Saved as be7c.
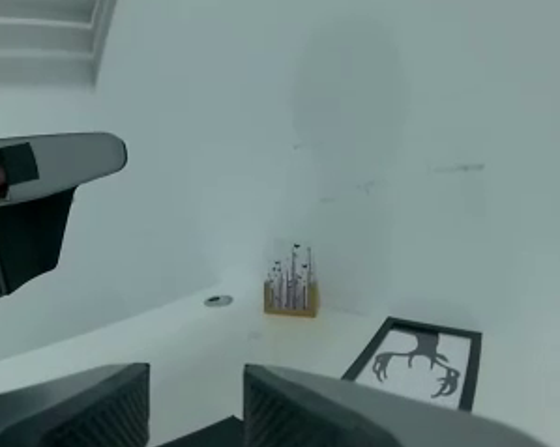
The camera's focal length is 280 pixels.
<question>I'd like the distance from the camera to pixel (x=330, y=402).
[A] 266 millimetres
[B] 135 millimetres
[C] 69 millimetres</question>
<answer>C</answer>
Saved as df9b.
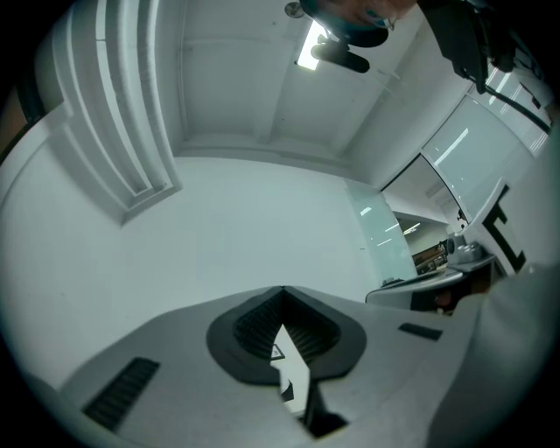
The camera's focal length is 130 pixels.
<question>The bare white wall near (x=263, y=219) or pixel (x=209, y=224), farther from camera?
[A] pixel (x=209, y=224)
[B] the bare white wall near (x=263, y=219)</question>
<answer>B</answer>
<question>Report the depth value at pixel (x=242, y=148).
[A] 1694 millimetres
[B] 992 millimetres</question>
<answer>A</answer>
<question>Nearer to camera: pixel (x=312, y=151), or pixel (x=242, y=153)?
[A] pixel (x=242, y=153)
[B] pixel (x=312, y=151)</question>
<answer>A</answer>
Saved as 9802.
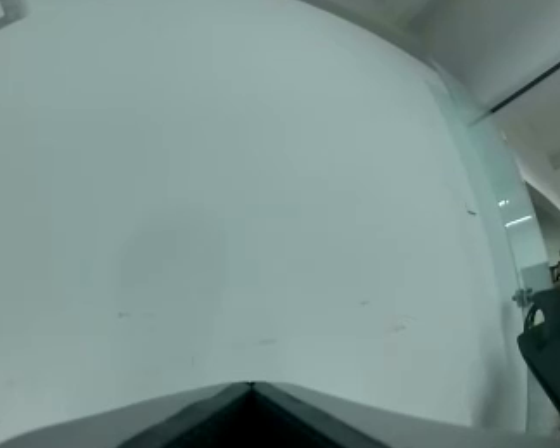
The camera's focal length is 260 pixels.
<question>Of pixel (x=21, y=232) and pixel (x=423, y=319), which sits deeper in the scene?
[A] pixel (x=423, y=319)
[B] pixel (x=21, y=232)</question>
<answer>A</answer>
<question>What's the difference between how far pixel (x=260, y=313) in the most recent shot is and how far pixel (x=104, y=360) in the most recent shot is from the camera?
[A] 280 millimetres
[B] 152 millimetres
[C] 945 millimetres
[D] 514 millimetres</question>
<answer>B</answer>
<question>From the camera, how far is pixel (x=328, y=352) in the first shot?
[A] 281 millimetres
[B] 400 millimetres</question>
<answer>B</answer>
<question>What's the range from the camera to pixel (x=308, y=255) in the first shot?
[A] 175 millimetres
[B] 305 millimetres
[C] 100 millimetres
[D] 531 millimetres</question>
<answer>D</answer>
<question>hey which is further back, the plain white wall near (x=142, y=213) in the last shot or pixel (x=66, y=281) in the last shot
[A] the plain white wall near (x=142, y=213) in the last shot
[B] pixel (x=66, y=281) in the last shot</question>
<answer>A</answer>
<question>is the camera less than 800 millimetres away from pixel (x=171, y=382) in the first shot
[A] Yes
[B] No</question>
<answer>A</answer>
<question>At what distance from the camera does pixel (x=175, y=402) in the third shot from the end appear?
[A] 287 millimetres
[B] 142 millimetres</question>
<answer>A</answer>
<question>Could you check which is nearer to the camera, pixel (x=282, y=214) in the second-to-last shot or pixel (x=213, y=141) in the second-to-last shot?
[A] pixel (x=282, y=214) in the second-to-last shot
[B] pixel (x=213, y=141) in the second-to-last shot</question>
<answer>A</answer>
